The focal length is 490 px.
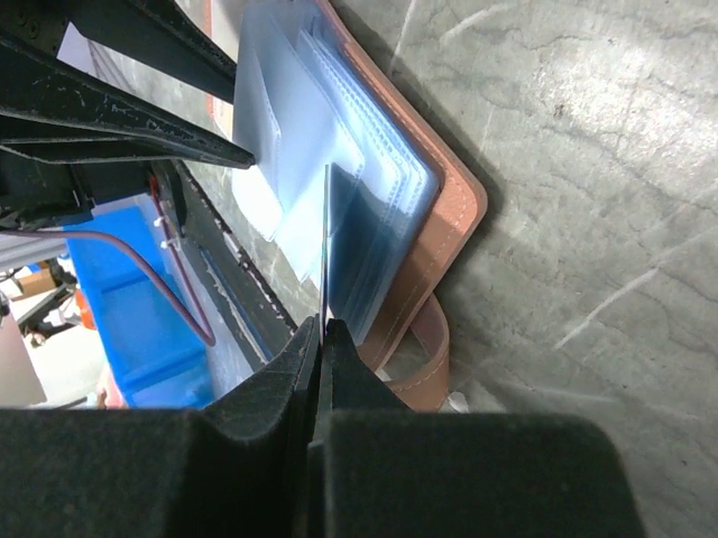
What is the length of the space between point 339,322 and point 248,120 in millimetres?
86

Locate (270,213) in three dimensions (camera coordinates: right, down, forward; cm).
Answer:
(-3.5, -2.2, 19.2)

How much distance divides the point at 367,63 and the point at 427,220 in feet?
0.140

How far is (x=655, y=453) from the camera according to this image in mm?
95

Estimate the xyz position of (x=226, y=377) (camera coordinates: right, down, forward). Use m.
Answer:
(-0.152, 0.123, 0.551)

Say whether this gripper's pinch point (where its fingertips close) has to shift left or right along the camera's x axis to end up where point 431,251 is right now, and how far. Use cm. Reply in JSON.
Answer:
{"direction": "right", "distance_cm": 2.9}

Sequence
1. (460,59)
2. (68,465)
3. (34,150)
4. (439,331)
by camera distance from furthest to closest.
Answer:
1. (34,150)
2. (439,331)
3. (460,59)
4. (68,465)

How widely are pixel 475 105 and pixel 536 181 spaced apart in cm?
2.1

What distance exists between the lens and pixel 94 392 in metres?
3.179

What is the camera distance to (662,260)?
0.266 ft

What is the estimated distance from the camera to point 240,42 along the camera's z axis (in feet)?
0.534

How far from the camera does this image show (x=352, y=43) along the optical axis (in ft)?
0.412

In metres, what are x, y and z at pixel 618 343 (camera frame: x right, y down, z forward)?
(0.049, 0.014, 0.093)

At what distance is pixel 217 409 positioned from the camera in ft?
0.255

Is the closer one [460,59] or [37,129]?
[460,59]

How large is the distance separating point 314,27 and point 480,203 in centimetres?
7.1

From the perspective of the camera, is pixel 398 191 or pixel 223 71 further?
pixel 223 71

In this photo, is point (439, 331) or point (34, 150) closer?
point (439, 331)

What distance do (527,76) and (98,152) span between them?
15.4cm

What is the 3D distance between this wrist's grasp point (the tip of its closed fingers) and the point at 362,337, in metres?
0.017

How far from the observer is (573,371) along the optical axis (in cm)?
10.5

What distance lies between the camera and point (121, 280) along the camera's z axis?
0.656 m

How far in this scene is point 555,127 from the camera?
0.294 feet

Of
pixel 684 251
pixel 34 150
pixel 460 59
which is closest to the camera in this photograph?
pixel 684 251

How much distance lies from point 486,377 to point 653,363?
5.0 centimetres

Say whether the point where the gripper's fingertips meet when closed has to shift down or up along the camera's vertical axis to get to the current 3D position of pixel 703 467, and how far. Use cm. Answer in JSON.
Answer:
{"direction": "down", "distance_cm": 1.7}

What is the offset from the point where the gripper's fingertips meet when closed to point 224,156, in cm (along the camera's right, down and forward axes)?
(-3.7, -5.8, 2.1)
